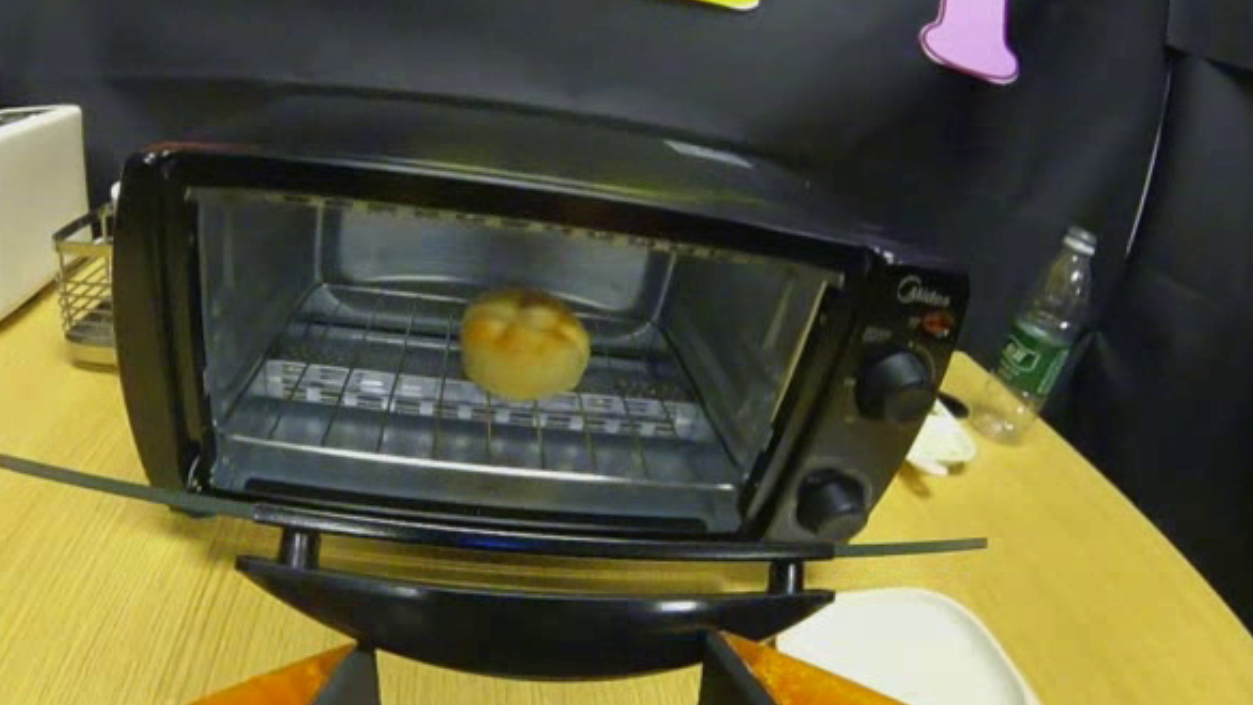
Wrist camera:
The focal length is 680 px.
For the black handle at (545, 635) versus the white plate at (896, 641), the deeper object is the white plate.
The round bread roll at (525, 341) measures 61 millimeters across.
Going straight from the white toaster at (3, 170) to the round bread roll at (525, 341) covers 392 millimeters.
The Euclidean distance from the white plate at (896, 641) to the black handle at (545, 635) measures 236 millimeters.
